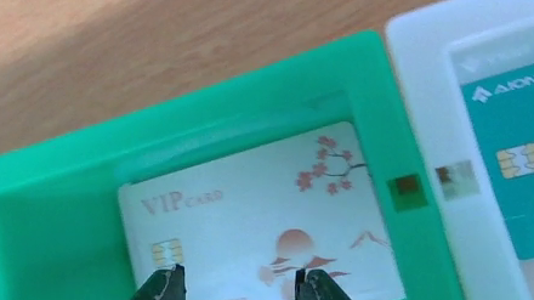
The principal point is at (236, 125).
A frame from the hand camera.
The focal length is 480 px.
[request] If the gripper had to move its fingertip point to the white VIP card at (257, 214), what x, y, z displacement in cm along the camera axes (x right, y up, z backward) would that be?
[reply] [0.7, 0.4, -6.5]
